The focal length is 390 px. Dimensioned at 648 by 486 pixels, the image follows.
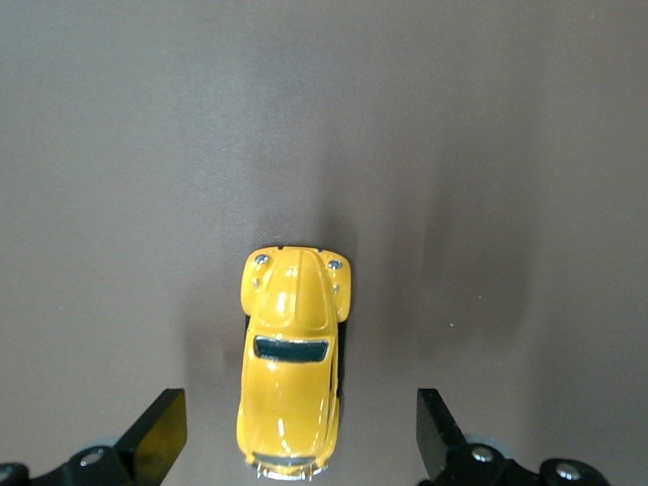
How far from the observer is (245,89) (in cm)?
16.8

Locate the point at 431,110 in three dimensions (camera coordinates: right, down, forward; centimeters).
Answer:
(4.6, -6.0, 17.0)

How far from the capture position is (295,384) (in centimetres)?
15.2

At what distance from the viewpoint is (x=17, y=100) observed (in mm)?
167

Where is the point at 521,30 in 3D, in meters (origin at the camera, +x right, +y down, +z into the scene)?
(0.084, -0.093, 0.167)

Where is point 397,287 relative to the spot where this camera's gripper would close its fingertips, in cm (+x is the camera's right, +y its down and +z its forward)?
(4.3, -4.4, 1.7)

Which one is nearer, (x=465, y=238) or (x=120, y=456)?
(x=120, y=456)

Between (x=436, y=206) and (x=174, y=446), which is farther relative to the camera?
(x=436, y=206)

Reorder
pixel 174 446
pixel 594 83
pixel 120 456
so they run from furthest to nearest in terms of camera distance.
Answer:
pixel 594 83
pixel 174 446
pixel 120 456

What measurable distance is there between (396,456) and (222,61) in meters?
0.200

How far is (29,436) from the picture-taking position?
7.38 inches

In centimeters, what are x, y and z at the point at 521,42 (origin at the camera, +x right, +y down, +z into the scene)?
(8.4, -8.8, 16.7)

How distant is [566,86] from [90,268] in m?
0.227

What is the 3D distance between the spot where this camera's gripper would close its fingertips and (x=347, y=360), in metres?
0.030

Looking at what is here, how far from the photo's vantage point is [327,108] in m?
0.170

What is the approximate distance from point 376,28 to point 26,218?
0.174 meters

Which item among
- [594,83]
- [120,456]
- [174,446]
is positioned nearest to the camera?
[120,456]

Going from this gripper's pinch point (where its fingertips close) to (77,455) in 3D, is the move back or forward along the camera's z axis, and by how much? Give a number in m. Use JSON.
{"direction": "back", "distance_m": 0.060}

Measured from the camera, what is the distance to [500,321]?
184 mm

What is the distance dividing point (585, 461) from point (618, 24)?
0.667 ft

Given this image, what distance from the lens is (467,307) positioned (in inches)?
7.19

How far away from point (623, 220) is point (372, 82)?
0.131 metres

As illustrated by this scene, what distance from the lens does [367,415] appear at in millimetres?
189

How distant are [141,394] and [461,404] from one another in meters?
0.154

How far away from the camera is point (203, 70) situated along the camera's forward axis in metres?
0.167

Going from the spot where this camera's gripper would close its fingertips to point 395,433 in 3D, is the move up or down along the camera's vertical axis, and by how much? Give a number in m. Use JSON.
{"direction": "down", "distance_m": 0.029}

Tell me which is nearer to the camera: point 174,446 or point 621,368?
point 174,446
